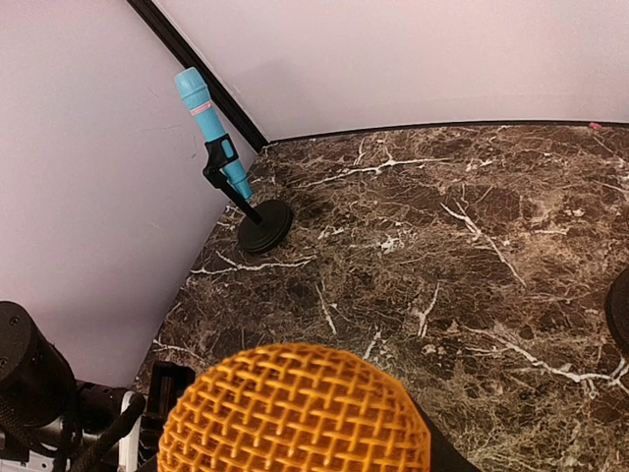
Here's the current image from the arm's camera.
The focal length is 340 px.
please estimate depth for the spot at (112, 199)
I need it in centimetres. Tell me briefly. Looking through the camera, the spot at (112, 199) is about 56.7 centimetres away.
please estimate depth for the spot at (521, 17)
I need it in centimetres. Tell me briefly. Looking through the camera, the spot at (521, 17) is about 32.5 centimetres away.
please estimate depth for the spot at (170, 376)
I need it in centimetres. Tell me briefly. Looking through the camera, the spot at (170, 376) is about 19.6 centimetres away.
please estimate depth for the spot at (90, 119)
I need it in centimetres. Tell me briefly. Looking through the camera, the spot at (90, 119) is about 51.2 centimetres away.
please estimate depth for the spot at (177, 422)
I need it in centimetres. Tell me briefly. Looking through the camera, the spot at (177, 422) is about 6.1 centimetres away.
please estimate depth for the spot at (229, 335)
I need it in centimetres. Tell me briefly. Looking through the camera, the spot at (229, 335) is about 50.7 centimetres away.
